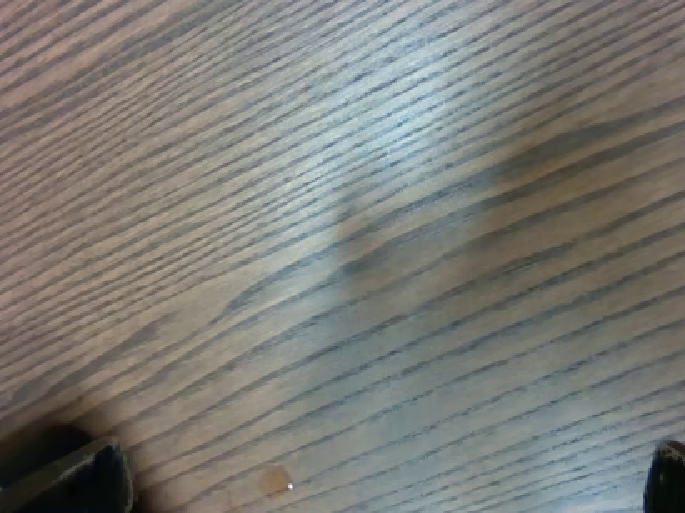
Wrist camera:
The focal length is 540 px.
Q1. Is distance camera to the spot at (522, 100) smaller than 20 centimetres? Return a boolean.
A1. true

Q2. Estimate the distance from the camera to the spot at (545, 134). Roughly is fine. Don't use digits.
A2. sixteen centimetres

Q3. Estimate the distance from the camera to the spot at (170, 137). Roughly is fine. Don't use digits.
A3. nineteen centimetres

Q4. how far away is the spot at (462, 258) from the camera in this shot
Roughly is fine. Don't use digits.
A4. seventeen centimetres

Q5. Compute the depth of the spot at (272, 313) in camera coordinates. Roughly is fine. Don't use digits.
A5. nineteen centimetres

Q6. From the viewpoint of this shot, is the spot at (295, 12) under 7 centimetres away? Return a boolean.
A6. false

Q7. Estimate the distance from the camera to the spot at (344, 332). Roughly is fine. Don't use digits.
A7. nineteen centimetres

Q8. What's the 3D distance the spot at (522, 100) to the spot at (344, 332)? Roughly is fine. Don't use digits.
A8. ten centimetres

